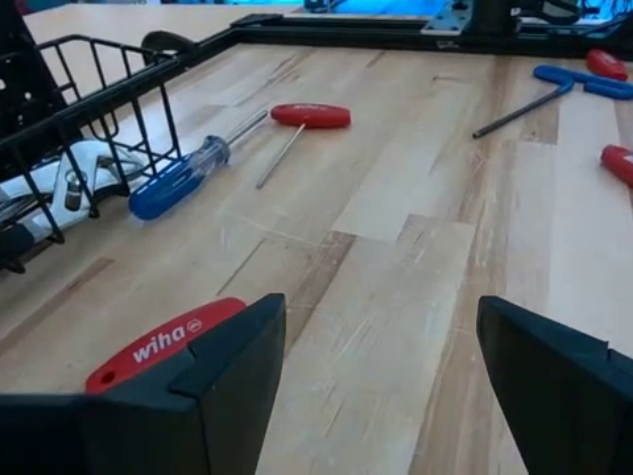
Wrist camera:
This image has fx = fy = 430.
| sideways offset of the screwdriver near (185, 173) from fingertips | left by 13.0 cm |
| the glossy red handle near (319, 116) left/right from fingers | left by 3.3 cm |
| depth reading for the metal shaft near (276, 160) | 35.7 cm |
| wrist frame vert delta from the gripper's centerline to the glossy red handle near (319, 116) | up by 2.9 cm |
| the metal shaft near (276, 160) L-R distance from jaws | left by 6.7 cm |
